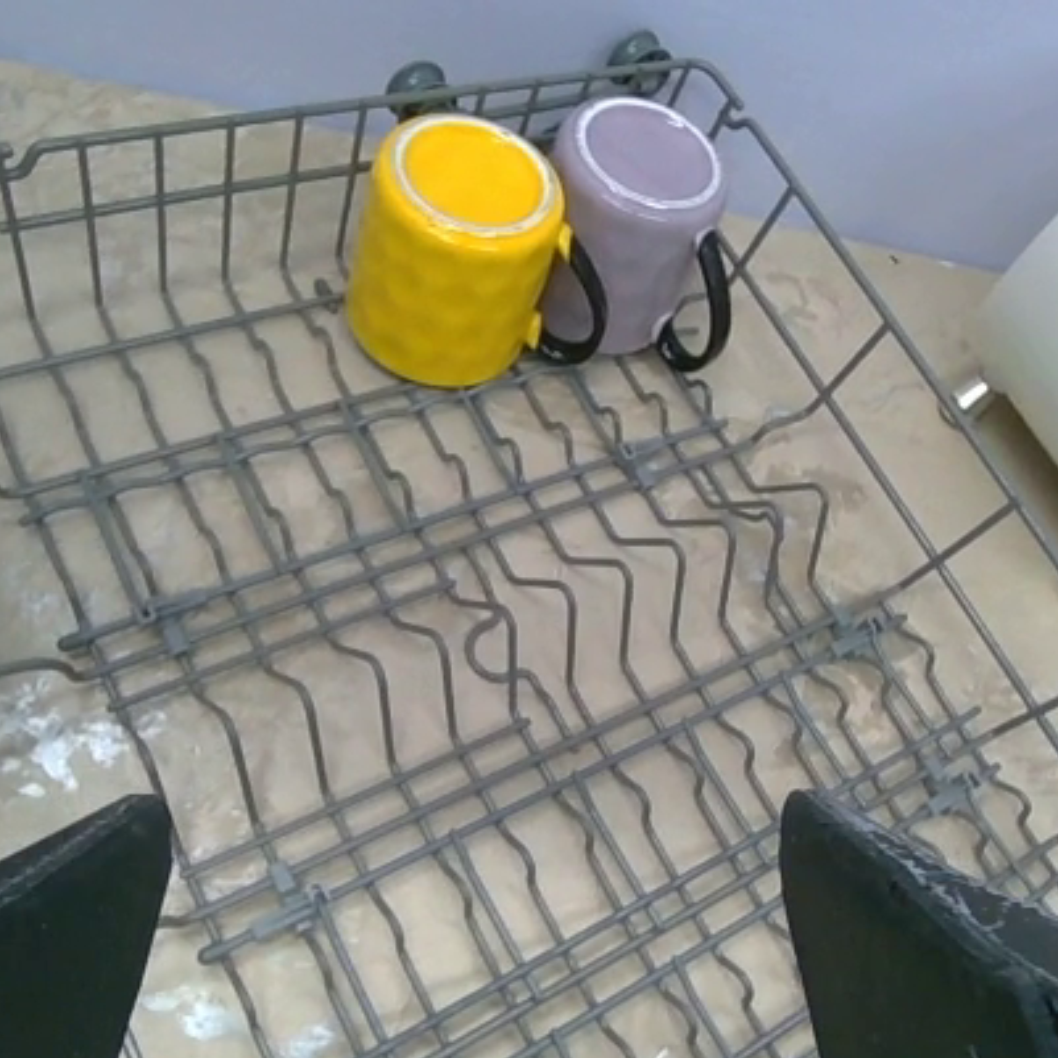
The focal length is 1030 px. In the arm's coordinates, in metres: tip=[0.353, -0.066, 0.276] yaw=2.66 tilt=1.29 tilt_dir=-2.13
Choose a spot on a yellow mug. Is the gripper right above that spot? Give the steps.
Yellow mug: pixel (460, 230)
Where the gripper would land: (308, 1008)
Error right in the image ≈ 0.024 m
Error up in the image ≈ 0.286 m
Image right, in the arm's axes = (cos(yaw), sin(yaw)) = (cos(2.66), sin(2.66)) = (-0.886, 0.463)
Image up, in the arm's axes = (-sin(yaw), cos(yaw)) = (-0.463, -0.886)
Move = error right * image right + error up * image up = 0.024 * (-0.886, 0.463) + 0.286 * (-0.463, -0.886) = (-0.154, -0.242) m
Goal = tip + move = (0.353, -0.066) + (-0.154, -0.242) = (0.199, -0.308) m
Length of the move = sqrt((-0.154)^2 + (-0.242)^2) = 0.287 m
Lined up (within 0.02 m)? 0.287 >= 0.02, so no
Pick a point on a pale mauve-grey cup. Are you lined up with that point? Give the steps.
Pale mauve-grey cup: pixel (637, 170)
Where the gripper would land: (308, 1008)
Error right in the image ≈ 0.103 m
Error up in the image ≈ 0.347 m
Image right, in the arm's axes = (cos(yaw), sin(yaw)) = (cos(2.66), sin(2.66)) = (-0.886, 0.463)
Image up, in the arm's axes = (-sin(yaw), cos(yaw)) = (-0.463, -0.886)
Move = error right * image right + error up * image up = 0.103 * (-0.886, 0.463) + 0.347 * (-0.463, -0.886) = (-0.252, -0.260) m
Goal = tip + move = (0.353, -0.066) + (-0.252, -0.260) = (0.101, -0.326) m
Length of the move = sqrt((-0.252)^2 + (-0.260)^2) = 0.362 m
Lined up (within 0.02 m)? 0.362 >= 0.02, so no
